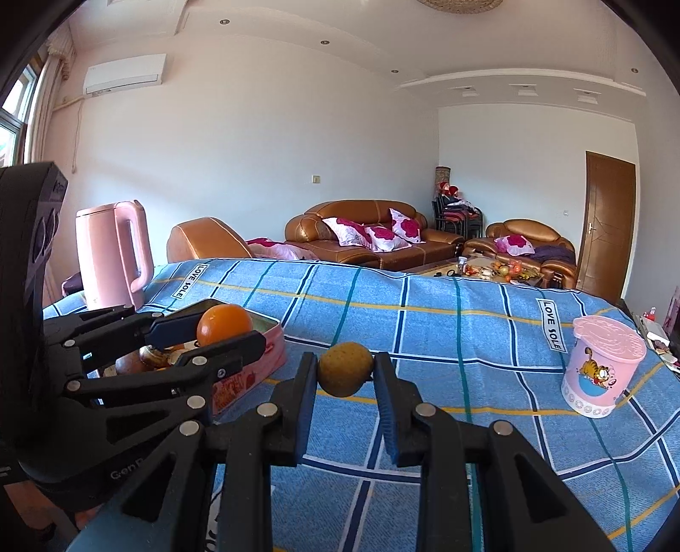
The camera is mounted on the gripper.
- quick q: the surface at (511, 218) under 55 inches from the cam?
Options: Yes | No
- No
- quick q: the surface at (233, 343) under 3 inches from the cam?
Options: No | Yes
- No
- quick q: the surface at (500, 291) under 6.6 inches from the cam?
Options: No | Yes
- No
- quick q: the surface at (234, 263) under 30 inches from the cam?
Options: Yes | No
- Yes
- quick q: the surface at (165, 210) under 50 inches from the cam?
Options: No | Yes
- No
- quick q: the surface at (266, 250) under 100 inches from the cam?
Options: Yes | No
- Yes
